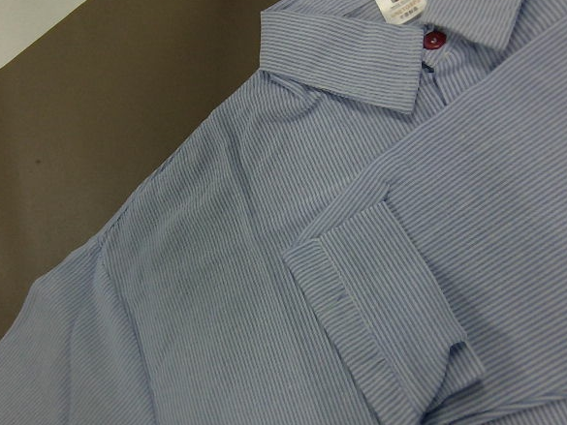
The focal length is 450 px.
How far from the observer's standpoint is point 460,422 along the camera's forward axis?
22.1 centimetres

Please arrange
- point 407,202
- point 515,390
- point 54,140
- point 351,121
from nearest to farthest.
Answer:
point 515,390
point 407,202
point 351,121
point 54,140

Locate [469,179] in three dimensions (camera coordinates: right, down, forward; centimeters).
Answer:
(9.8, -1.7, 23.6)

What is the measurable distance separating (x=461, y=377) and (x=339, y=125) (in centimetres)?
15.4

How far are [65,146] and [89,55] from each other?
80 millimetres

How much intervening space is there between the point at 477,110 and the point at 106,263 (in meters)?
0.27

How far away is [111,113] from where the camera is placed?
13.97 inches

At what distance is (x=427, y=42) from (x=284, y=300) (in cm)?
17.3

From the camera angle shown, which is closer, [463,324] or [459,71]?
[463,324]

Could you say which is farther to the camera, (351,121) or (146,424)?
(146,424)

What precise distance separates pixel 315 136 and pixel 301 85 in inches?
1.36

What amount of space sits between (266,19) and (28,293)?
0.28 meters

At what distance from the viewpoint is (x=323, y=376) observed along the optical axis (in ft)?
0.83

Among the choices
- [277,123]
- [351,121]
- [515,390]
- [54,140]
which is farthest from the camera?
[54,140]

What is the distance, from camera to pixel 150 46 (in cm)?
35.0

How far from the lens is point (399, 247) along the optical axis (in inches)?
9.67

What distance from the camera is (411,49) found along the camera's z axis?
259mm

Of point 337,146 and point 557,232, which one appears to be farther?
point 337,146

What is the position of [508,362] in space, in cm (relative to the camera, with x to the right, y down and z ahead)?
(10.8, 7.2, 21.5)

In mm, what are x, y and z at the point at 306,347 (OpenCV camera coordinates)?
(13, 78, 260)

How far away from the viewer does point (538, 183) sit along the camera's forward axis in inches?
8.79

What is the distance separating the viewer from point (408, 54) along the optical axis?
10.22 inches

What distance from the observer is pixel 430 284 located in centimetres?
23.1
